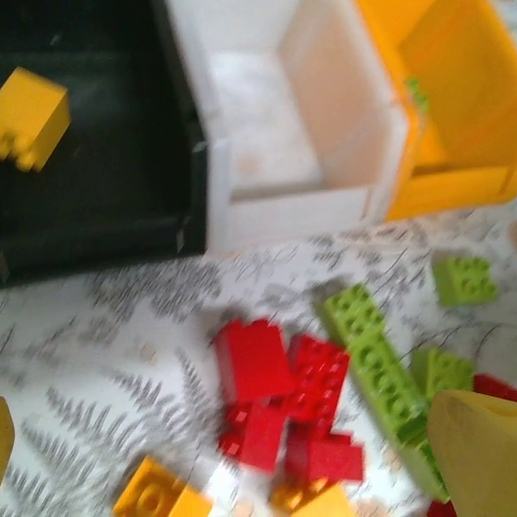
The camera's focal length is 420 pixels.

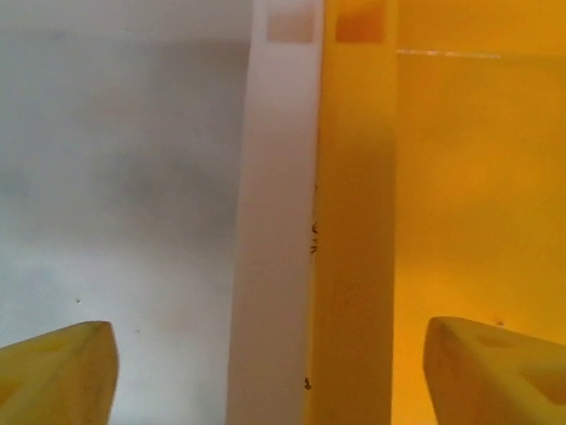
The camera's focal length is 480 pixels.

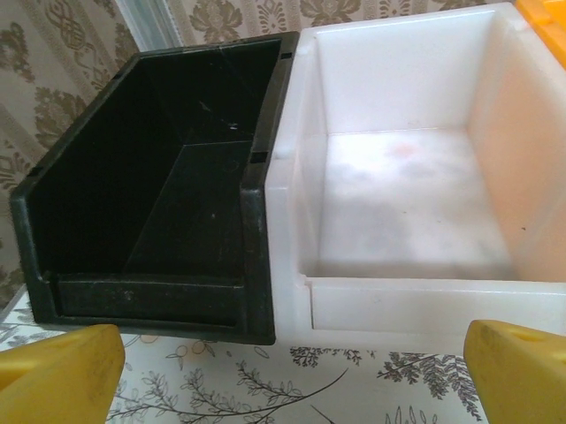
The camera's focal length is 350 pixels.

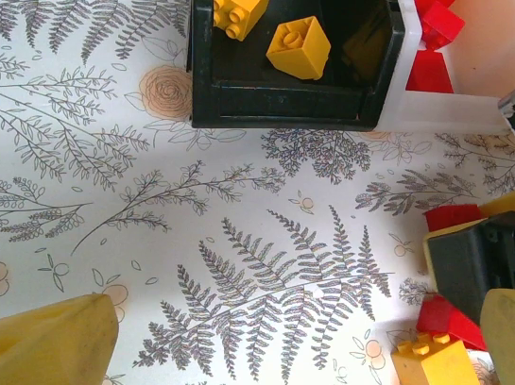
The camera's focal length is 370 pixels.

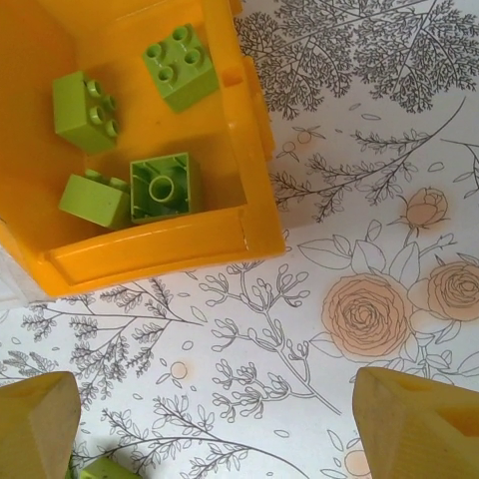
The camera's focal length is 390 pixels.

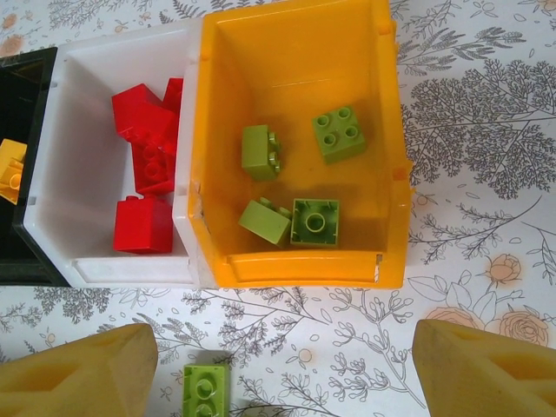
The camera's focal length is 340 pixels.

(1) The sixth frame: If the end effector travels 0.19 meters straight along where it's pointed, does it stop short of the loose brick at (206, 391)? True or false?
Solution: False.
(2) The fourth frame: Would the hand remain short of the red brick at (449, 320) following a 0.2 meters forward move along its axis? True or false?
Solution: False.
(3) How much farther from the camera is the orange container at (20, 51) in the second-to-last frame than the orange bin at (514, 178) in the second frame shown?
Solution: 0.059 meters.
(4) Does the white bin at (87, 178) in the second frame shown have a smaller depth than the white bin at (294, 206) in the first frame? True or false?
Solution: True.
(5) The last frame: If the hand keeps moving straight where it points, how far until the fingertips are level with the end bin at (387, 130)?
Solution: 0.110 meters.
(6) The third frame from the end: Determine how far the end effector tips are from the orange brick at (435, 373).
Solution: 0.156 meters.
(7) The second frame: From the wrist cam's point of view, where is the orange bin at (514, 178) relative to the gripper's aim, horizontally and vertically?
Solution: Right by 0.073 meters, up by 0.008 meters.
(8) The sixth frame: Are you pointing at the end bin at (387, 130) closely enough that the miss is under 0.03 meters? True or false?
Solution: False.
